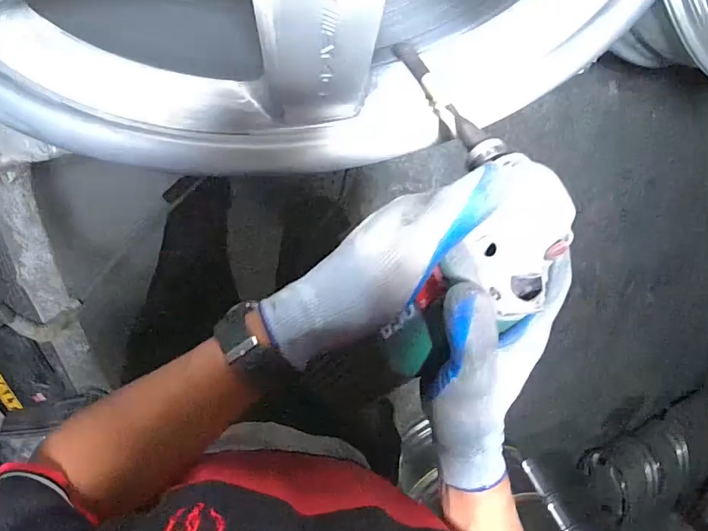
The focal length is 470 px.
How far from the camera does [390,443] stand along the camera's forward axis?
52.3cm

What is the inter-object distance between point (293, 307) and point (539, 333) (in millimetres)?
159

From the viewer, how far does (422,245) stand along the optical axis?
242 millimetres

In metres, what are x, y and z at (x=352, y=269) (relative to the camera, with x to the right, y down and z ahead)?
(-0.001, 0.002, 0.263)

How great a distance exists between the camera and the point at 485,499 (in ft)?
1.02

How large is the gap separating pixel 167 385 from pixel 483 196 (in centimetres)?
21.3

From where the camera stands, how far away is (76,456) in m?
0.24

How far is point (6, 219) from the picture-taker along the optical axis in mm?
982

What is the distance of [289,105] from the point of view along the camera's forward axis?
311 millimetres

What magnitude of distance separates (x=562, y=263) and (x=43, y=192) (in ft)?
3.91

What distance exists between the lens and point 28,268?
41.53 inches

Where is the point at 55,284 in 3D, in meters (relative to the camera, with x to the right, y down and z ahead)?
(-0.820, 0.057, 1.094)

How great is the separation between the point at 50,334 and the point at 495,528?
19.78 inches

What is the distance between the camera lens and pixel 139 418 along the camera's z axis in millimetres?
253

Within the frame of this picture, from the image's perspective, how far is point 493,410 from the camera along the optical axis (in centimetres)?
28.8

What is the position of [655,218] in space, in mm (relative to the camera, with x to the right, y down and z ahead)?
(1089, -159, 1415)

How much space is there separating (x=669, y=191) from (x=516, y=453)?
3.606ft
